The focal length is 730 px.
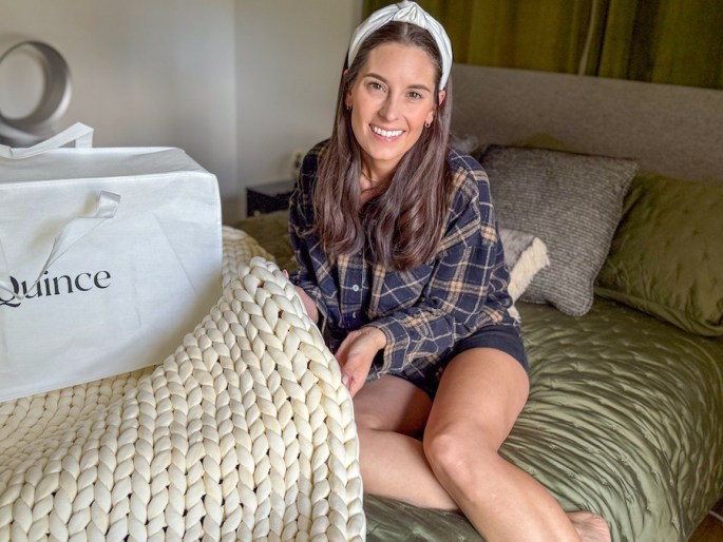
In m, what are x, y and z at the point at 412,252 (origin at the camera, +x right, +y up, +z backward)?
(0.09, 0.03, -1.30)

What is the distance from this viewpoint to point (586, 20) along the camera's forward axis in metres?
2.27

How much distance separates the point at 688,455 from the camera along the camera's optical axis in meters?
1.48

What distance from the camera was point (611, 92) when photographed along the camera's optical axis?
217 centimetres

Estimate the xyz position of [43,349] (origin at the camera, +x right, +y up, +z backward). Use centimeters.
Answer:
(-50, -12, -116)

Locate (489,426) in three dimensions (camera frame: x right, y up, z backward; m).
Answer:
(0.21, -0.25, -1.17)

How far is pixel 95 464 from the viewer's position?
35.1 inches

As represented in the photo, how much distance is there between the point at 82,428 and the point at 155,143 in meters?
2.68

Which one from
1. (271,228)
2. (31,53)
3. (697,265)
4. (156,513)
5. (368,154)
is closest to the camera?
(156,513)

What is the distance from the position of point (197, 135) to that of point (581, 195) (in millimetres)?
2301

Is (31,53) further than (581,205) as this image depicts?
Yes

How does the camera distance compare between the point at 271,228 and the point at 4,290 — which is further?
the point at 271,228

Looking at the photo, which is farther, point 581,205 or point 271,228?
point 271,228

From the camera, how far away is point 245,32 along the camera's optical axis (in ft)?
11.6

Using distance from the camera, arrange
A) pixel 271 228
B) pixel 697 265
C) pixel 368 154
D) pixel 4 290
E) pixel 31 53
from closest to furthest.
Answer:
pixel 4 290 < pixel 368 154 < pixel 697 265 < pixel 271 228 < pixel 31 53

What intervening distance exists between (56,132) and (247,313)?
234 centimetres

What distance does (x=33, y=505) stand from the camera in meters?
0.85

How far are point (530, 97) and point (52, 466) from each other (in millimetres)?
1886

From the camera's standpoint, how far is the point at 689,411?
152 cm

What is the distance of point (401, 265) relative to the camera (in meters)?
1.32

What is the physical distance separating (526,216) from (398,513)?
1.01 metres

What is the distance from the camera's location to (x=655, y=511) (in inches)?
51.9

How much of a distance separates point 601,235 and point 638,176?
25 centimetres
